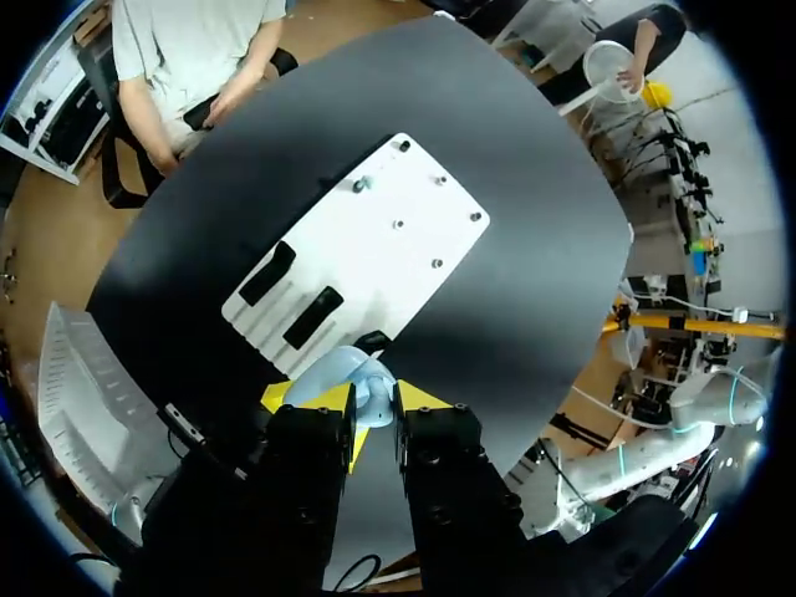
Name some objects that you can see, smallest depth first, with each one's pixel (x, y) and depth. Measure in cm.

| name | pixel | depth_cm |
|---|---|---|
| black plastic part | [266, 277] | 23.0 |
| black plastic part | [328, 300] | 23.4 |
| black plastic part | [376, 341] | 24.3 |
| black plastic part | [559, 421] | 72.6 |

